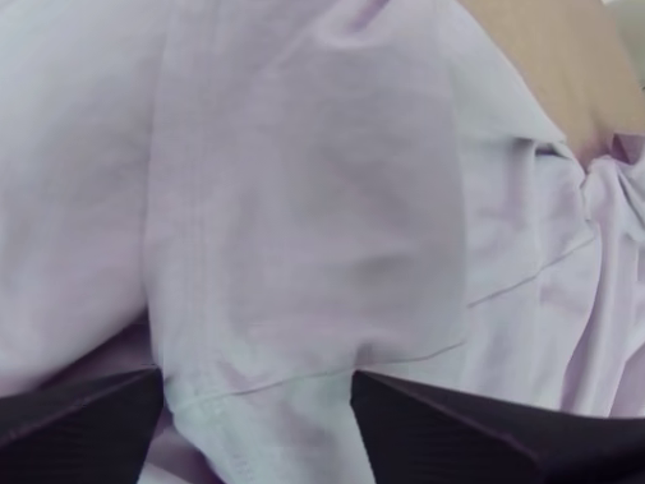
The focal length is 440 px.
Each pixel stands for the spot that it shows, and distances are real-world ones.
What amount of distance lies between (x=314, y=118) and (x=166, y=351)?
92 millimetres

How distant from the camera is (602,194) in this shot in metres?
0.27

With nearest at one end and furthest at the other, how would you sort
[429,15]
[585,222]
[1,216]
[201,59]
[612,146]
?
[1,216] → [201,59] → [429,15] → [585,222] → [612,146]

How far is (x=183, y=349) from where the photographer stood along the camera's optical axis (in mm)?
117

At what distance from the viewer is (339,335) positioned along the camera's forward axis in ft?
0.45

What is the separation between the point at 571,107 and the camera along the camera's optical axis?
0.33 metres

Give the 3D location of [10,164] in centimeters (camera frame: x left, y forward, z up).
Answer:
(9.6, 11.2, 2.6)

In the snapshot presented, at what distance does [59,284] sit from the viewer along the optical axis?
4.50 inches

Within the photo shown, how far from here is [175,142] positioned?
13.4 centimetres

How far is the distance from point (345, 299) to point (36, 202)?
0.338 feet

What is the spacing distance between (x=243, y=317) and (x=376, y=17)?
136 millimetres

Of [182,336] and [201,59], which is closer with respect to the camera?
[182,336]

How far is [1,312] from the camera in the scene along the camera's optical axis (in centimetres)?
10.4

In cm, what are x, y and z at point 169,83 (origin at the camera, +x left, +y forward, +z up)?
(5.2, 14.0, 5.6)

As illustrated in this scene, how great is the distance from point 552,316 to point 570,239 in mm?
50

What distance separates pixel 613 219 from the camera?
266 millimetres

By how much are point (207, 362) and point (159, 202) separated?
0.165 ft

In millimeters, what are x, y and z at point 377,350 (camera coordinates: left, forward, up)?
(-18, 141, -35)

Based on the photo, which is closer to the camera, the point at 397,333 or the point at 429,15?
the point at 397,333

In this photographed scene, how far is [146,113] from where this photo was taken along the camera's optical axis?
0.14 metres

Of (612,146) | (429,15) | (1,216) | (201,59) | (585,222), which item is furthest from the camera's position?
(612,146)

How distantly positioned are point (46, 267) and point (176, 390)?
0.05 m

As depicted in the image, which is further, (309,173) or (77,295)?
(309,173)
